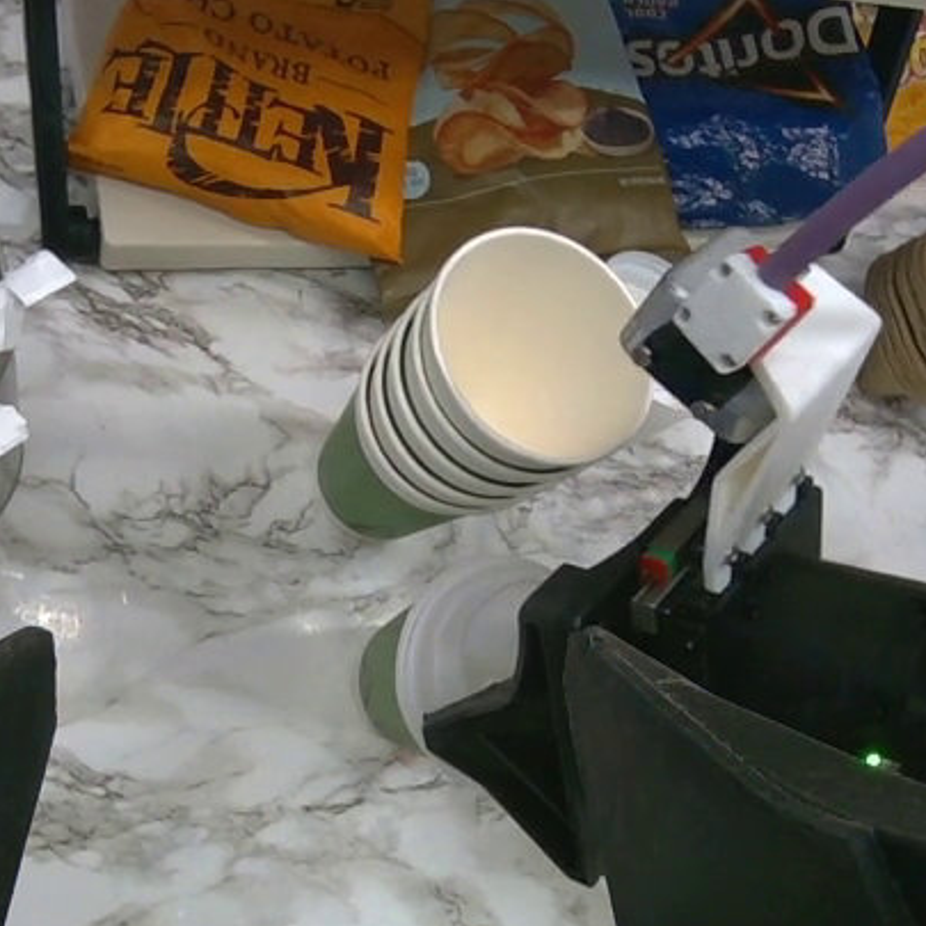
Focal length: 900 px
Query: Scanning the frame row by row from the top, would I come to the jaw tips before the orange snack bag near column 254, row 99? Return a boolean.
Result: False
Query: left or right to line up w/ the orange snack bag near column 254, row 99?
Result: Left
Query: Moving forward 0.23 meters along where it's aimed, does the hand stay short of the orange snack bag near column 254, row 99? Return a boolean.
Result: True
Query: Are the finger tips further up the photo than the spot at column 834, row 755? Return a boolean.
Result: True
